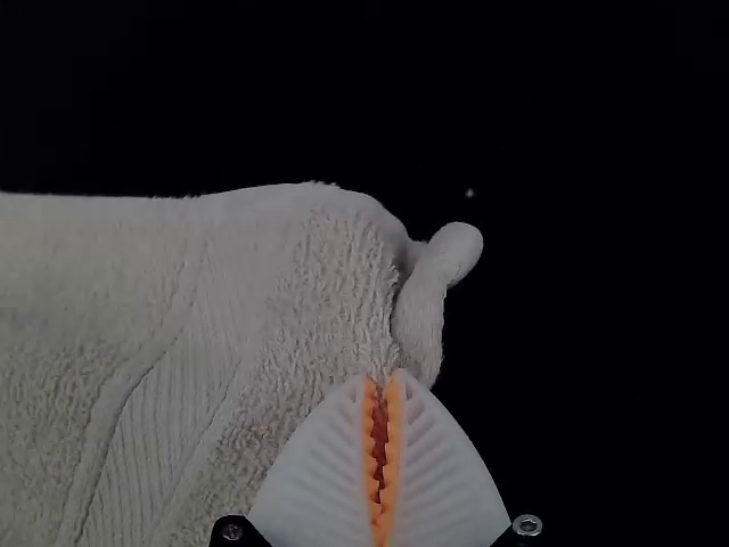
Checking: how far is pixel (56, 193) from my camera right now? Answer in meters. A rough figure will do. 0.20 meters
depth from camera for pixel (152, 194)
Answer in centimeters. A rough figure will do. 20 centimeters
